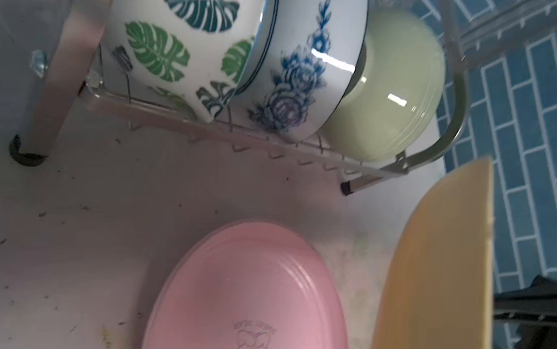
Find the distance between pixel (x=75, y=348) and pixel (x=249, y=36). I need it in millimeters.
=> My estimate is 181mm.
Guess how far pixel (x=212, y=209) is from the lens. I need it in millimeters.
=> Pixel (x=212, y=209) sits about 281mm away.
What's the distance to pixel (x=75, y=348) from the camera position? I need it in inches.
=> 7.5in, roughly.
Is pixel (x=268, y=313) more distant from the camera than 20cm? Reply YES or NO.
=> YES.
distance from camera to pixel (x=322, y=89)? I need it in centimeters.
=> 20.1cm from the camera.
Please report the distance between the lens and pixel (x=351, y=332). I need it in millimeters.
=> Maybe 360mm.
